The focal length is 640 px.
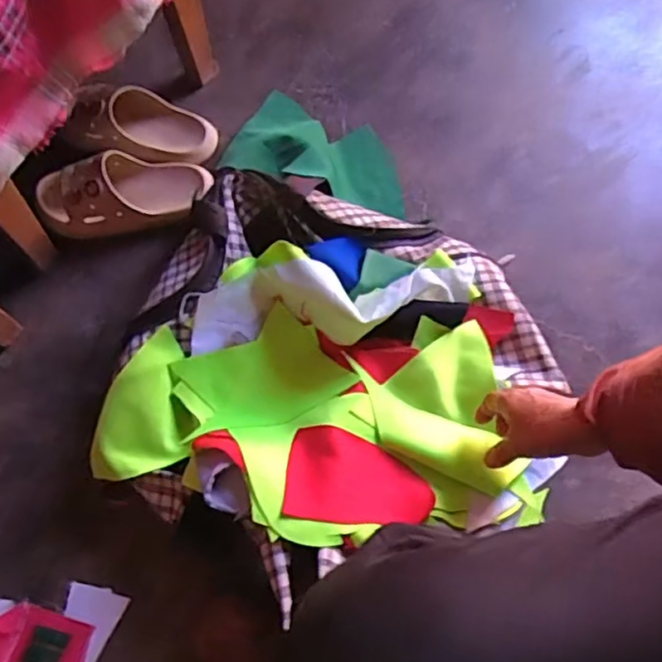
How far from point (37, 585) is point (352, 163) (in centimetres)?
61.7

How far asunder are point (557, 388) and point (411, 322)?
0.557ft

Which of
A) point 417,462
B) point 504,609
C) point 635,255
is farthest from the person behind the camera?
point 635,255

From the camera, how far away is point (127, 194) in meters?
0.796

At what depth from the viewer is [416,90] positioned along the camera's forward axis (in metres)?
0.905

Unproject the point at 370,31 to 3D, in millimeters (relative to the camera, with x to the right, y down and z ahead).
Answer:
(57, -437, 934)

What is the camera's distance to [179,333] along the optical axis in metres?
0.709

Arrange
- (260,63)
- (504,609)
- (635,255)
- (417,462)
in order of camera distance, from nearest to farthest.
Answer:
(504,609), (417,462), (635,255), (260,63)

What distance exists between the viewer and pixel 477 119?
893 mm

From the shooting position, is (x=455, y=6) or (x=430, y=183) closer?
(x=430, y=183)

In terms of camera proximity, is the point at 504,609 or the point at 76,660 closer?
the point at 504,609

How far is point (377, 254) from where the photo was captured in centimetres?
72.5

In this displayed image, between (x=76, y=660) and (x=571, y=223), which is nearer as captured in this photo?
(x=76, y=660)

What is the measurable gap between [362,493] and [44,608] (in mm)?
351

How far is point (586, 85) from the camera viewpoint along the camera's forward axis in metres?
0.901

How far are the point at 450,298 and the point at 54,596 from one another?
1.729ft

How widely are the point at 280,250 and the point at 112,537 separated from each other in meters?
0.358

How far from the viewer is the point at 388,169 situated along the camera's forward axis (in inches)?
33.29

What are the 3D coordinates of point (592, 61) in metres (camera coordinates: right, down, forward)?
(0.374, -0.385, 0.917)

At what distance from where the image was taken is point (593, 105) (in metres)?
0.894

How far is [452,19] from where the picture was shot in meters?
0.938

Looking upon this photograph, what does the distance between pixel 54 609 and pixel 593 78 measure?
94.9cm

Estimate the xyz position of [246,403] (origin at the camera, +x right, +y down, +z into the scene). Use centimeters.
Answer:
(-9.0, 7.7, 68.3)
